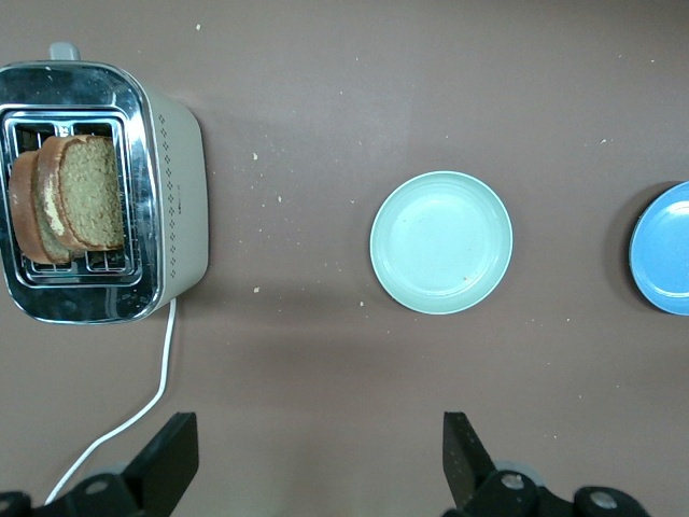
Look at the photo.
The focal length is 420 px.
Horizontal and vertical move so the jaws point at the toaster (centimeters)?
Left: 17.3 centimetres / up: 11.0 centimetres
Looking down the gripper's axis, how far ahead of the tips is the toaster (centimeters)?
Approximately 27.9 centimetres
